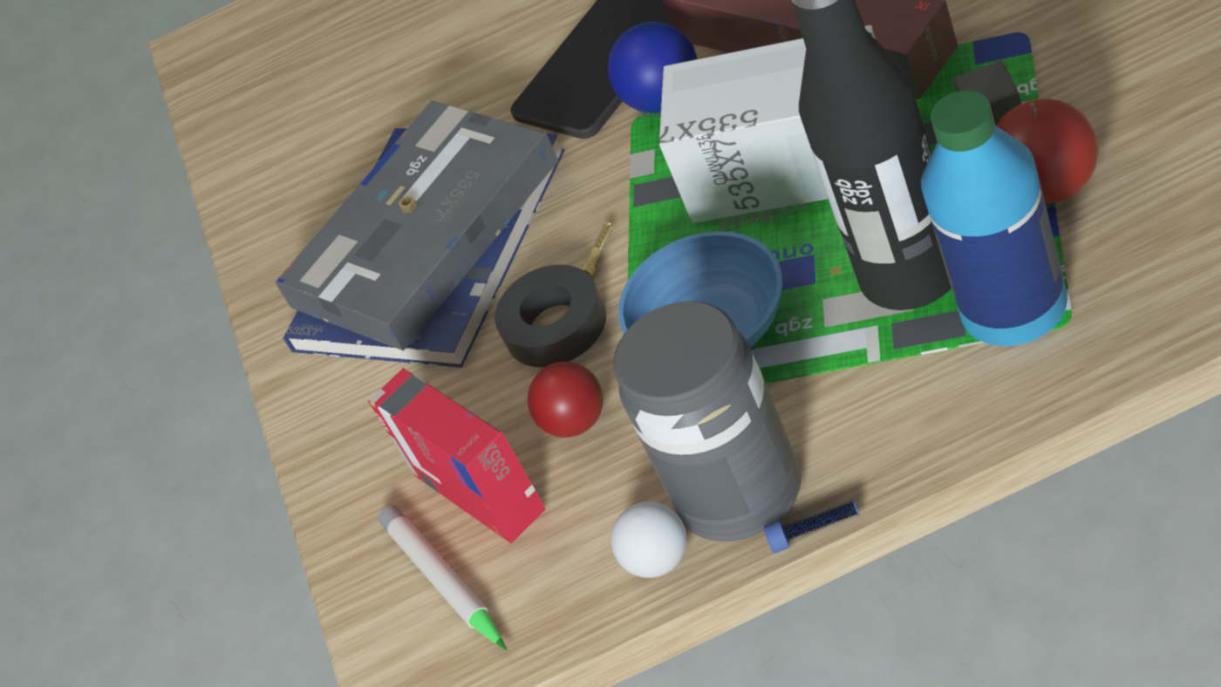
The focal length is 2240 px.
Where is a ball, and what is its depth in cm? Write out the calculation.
Position in the image: (565, 399)
Edge pixels: (527, 399), (603, 399)
Size in the image = 603 - 527 = 76 px
Actual size ≈ 4.2 cm
Distance from the camera = focal length × actual size / size in the image = 2240 × 4.2 / 76 = 123.8 cm
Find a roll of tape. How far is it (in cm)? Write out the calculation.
Position in the image: (559, 333)
Edge pixels: (503, 339), (598, 292)
Size in the image = √((598 - 503)² + (339 - 292)²) = 106 px
Actual size ≈ 6.2 cm
Distance from the camera = focal length × actual size / size in the image = 2240 × 6.2 / 106 = 131.0 cm
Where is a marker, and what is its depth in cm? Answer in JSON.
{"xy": [439, 573], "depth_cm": 121.3}
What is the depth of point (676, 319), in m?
1.12
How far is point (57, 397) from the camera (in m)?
2.74
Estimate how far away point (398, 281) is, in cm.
133.2
